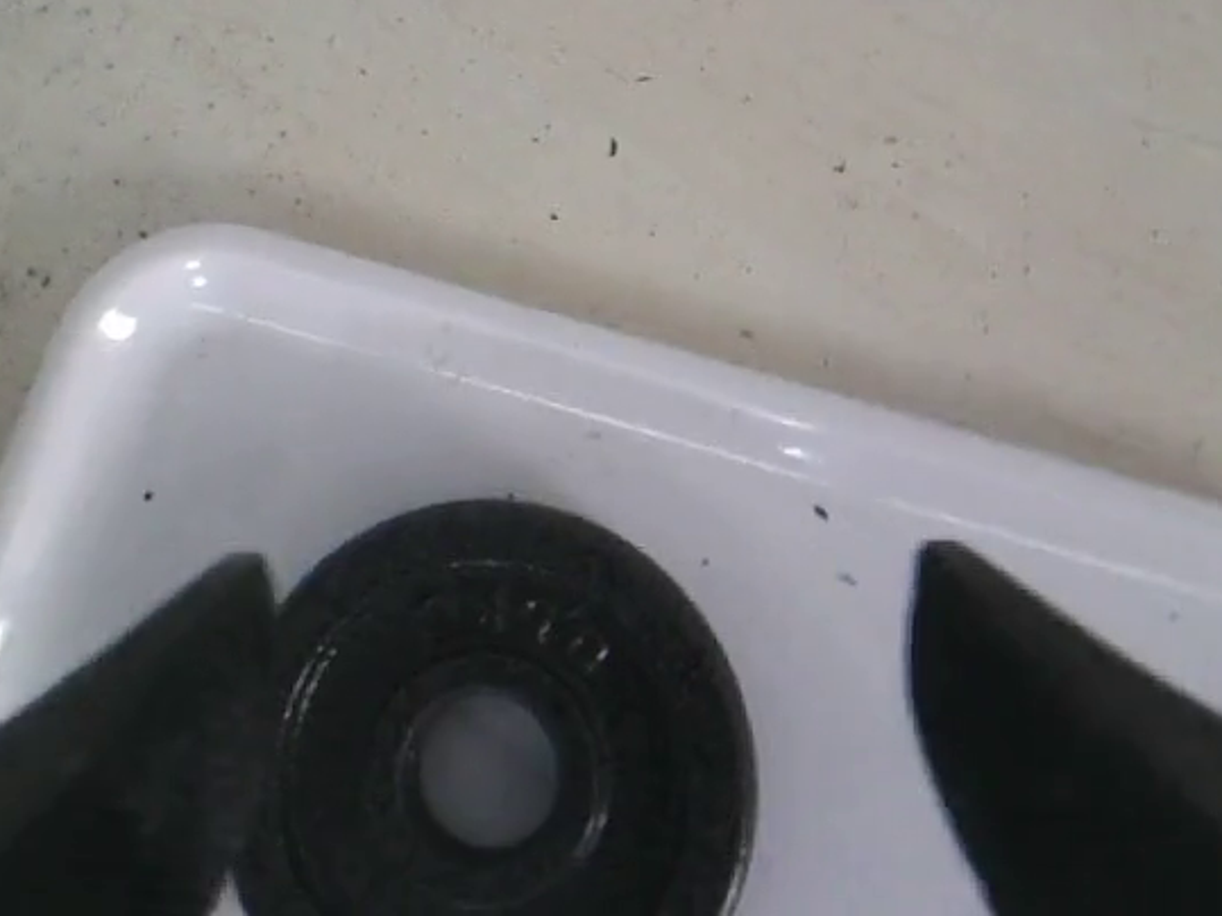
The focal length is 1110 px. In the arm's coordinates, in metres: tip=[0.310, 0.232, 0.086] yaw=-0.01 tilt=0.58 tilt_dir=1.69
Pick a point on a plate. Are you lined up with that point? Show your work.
Plate: pixel (499, 735)
Spot straight below the gripper: (630, 613)
Offset right in the picture ≈ -0.024 m
Offset up in the picture ≈ -0.022 m
Picture right, in the arm's axes = (cos(yaw), sin(yaw)) = (cos(-0.01), sin(-0.01)) = (1.000, -0.010)
Picture up, in the arm's axes = (-sin(yaw), cos(yaw)) = (0.010, 1.000)
Move = offset right · picture right + offset up · picture up = -0.024 · (1.000, -0.010) + (-0.022) · (0.010, 1.000) = (-0.024, -0.022) m
Goal = tip + move = (0.310, 0.232) + (-0.024, -0.022) = (0.286, 0.210) m
Distance to move = √((-0.024)² + (-0.022)²) = 0.033 m
Lined up (within 0.02 m)? 0.033 ≥ 0.02, so no
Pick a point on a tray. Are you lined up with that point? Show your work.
Tray: pixel (440, 418)
Spot straight below the gripper: (630, 613)
Offset right in the picture ≈ -0.038 m
Offset up in the picture ≈ 0.036 m
Picture right, in the arm's axes = (cos(yaw), sin(yaw)) = (cos(-0.01), sin(-0.01)) = (1.000, -0.010)
Picture up, in the arm's axes = (-sin(yaw), cos(yaw)) = (0.010, 1.000)
Move = offset right · picture right + offset up · picture up = -0.038 · (1.000, -0.010) + 0.036 · (0.010, 1.000) = (-0.038, 0.036) m
Goal = tip + move = (0.310, 0.232) + (-0.038, 0.036) = (0.272, 0.268) m
Distance to move = √((-0.038)² + 0.036²) = 0.052 m
Lined up (within 0.02 m)? 0.052 ≥ 0.02, so no
